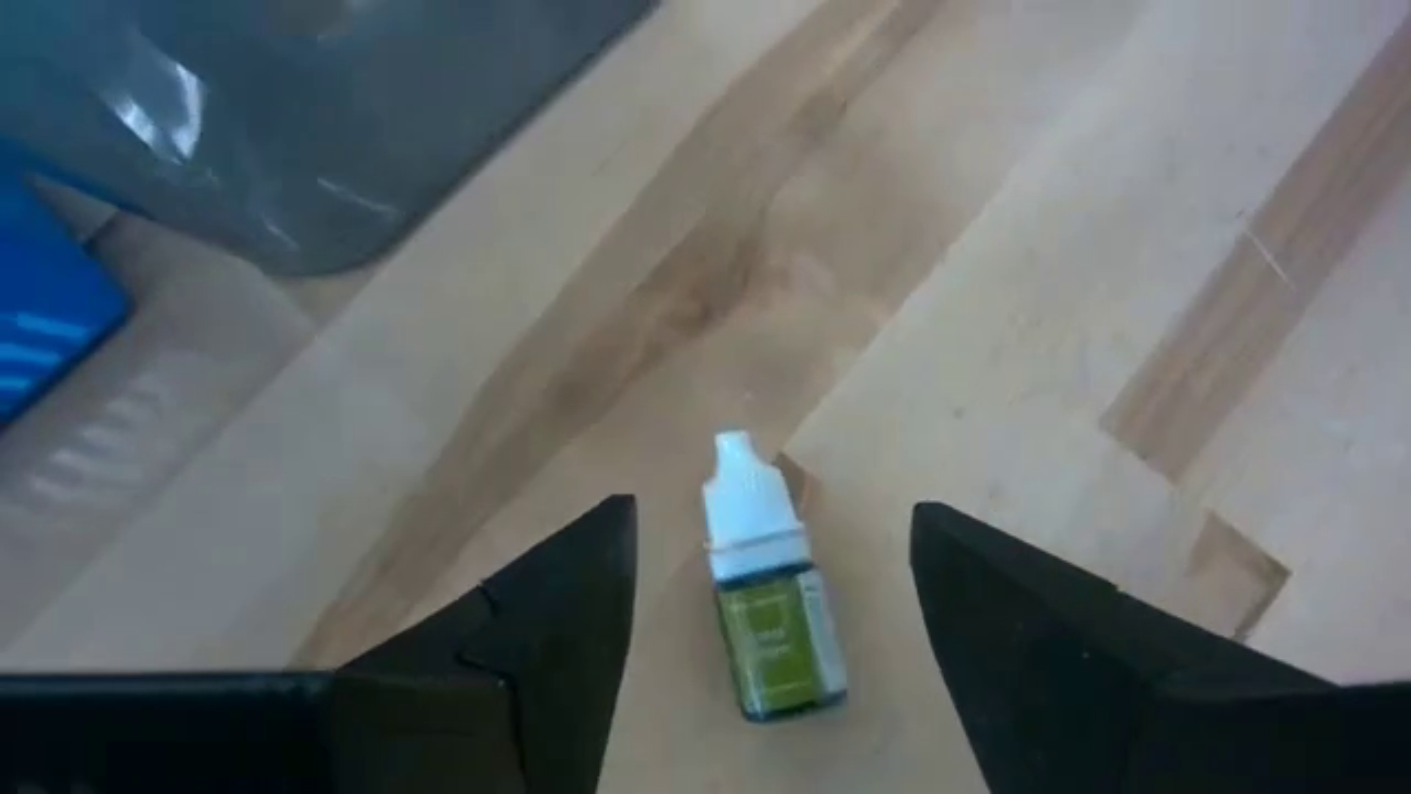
The real width of the tiny green vial near (768, 614) is roughly 0.017 m.
Of the two, the tiny green vial near (768, 614) and the grey tray near (331, 133), the one nearest the camera is the tiny green vial.
